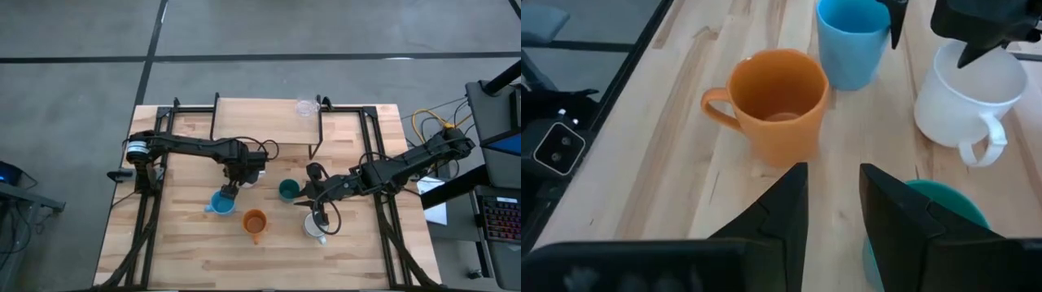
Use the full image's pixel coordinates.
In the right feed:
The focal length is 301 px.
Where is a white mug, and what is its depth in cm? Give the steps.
Pixel: (969, 104)
Edge pixels: (922, 85), (1004, 114)
Size in pixels = sqrt((1004 - 922)**2 + (114 - 85)**2) = 87 px
True size ~ 7.5 cm
Distance from the camera = focal length * true size / size in pixels = 301 * 7.5 / 87 = 25.9 cm
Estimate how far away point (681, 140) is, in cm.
33.8
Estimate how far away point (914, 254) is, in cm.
6.6
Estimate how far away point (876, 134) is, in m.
0.343
